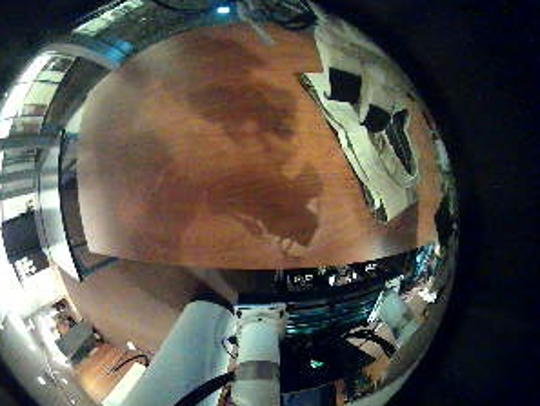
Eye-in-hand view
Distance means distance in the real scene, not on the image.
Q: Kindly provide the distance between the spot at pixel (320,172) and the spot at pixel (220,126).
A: 166 mm.
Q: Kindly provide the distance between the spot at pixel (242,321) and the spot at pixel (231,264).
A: 191 mm.
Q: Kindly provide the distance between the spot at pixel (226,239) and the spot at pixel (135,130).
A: 284 mm.
